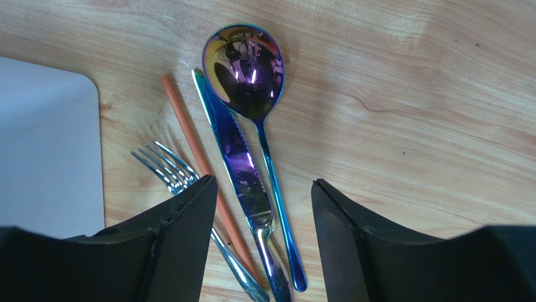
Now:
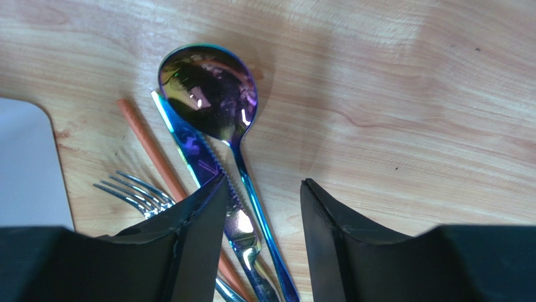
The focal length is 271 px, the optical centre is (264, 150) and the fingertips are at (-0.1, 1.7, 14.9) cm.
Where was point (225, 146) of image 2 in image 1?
[250, 124]
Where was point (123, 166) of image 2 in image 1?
[156, 139]
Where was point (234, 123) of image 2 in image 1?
[260, 103]
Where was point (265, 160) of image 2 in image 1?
[285, 139]
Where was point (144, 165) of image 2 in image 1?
[175, 139]
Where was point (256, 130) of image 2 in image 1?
[279, 110]
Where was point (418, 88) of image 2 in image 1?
[424, 78]
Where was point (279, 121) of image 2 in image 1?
[300, 102]
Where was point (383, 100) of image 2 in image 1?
[393, 87]
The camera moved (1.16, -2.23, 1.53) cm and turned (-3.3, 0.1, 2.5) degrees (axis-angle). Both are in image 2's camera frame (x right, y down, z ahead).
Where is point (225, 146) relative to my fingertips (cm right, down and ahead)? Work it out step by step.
Same point in image 1: (250, 124)
Lens distortion: small
With the camera's turn undone = (250, 124) rotated by (3.3, -0.1, -2.5) degrees = (248, 109)
Shift in y = 109 − 146 = -37 px
Pixels from centre = 109 − 150 = -41 px
Depth = (focal length × move down − pixels from centre × move ahead) / shift = (271 × (-2.23) − (-41) × 1.53) / (-37) = (-604.33 − (-62.73)) / (-37) = -541.6 / (-37) = 14.6 cm
Right of the camera = (x − centre x) × depth / focal length = (225 − 264) × 14.6 / 271 = -2.1 cm
Down from the camera = (y − centre y) × depth / focal length = (146 − 150) × 14.6 / 271 = -0.2 cm
From the fingertips = (right, down, depth) − fingertips = (-2.1, -0.2, 14.6) − (-0.1, 1.7, 14.9) = (-2.0, -1.9, -0.3) cm
Is that point where the fingertips would close? maybe
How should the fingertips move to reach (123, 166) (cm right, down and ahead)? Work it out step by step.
Same point in image 1: (156, 139)
Lens distortion: small
With the camera's turn undone = (156, 139) rotated by (3.3, -0.1, -2.5) degrees = (154, 128)
Shift in y = 128 − 166 = -38 px
Pixels from centre = 128 − 150 = -22 px
Depth = (focal length × move down − pixels from centre × move ahead) / shift = (271 × (-2.23) − (-22) × 1.53) / (-38) = (-604.33 − (-33.66)) / (-38) = -570.67 / (-38) = 15.0 cm
Right of the camera = (x − centre x) × depth / focal length = (123 − 264) × 15.0 / 271 = -7.8 cm
Down from the camera = (y − centre y) × depth / focal length = (166 − 150) × 15.0 / 271 = 0.9 cm
From the fingertips = (right, down, depth) − fingertips = (-7.8, 0.9, 15.0) − (-0.1, 1.7, 14.9) = (-7.7, -0.8, 0.1) cm
Is that point where the fingertips would close? no
